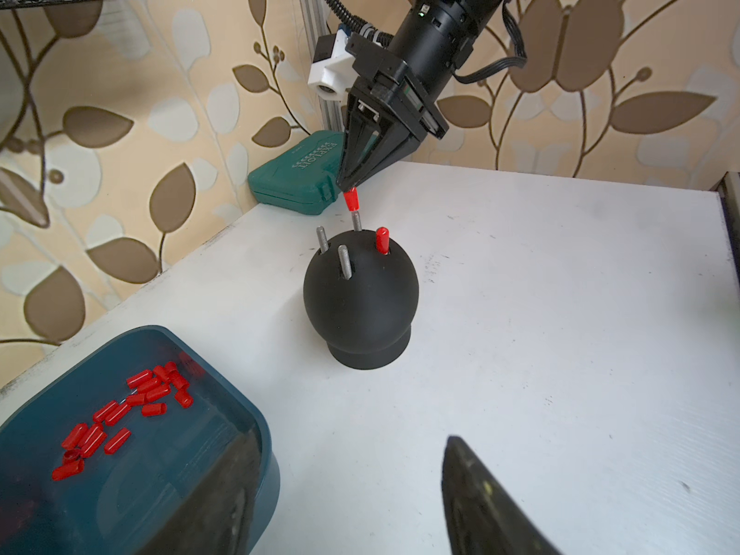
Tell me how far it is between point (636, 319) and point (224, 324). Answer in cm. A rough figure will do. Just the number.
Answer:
47
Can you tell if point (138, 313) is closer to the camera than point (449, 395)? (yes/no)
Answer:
No
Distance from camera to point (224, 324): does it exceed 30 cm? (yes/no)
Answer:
Yes
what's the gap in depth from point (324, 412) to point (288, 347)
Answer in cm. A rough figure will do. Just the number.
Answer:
6
